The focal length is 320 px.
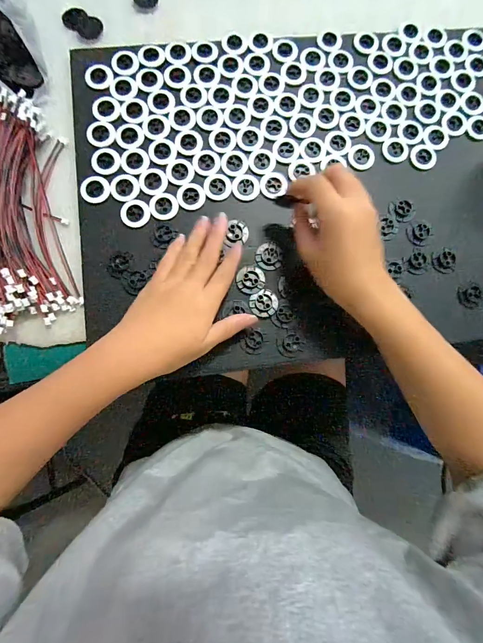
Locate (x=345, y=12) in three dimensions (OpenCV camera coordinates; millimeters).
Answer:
(119, -355, 372)

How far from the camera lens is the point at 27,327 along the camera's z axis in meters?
0.304

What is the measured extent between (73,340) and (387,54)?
456 mm

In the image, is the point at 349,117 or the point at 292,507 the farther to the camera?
the point at 349,117

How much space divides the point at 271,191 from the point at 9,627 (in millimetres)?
389

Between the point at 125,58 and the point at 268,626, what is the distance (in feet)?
1.665

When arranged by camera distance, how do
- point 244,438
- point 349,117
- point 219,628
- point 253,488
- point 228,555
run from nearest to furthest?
point 219,628 → point 228,555 → point 253,488 → point 349,117 → point 244,438

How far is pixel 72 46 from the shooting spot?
344 mm

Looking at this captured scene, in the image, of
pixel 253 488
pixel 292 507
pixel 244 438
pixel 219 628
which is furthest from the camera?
pixel 244 438

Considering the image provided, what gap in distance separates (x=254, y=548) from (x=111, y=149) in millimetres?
382

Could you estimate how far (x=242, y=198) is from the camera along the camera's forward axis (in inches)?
13.07

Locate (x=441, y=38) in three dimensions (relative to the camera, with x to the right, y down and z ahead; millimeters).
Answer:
(227, -322, 369)

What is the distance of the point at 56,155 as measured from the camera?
328 millimetres

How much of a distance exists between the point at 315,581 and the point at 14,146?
441 mm

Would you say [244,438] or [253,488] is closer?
[253,488]

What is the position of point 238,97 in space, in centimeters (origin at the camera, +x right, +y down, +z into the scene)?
(-0.3, -23.9, 34.5)

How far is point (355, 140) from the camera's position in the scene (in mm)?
347

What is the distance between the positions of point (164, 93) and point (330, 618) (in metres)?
0.468

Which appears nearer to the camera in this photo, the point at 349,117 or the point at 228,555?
the point at 228,555

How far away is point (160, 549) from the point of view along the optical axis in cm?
23.4

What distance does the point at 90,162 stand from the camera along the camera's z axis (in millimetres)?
326

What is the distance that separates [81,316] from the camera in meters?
0.311

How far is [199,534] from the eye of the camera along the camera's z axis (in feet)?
0.824
